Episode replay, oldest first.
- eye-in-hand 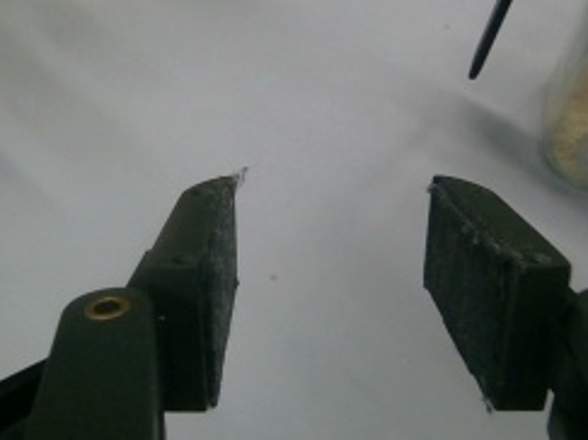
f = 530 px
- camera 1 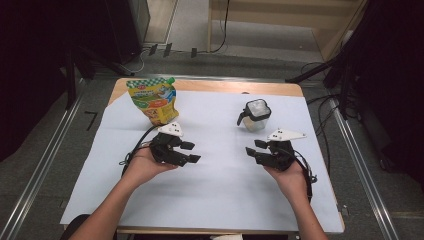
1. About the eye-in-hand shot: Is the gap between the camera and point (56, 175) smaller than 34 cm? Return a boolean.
true
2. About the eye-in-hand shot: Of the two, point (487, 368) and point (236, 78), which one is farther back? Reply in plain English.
Point (236, 78), I'd say.
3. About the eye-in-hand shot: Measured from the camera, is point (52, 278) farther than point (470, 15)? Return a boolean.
false
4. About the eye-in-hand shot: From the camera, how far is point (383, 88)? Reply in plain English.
23.3 cm from the camera.
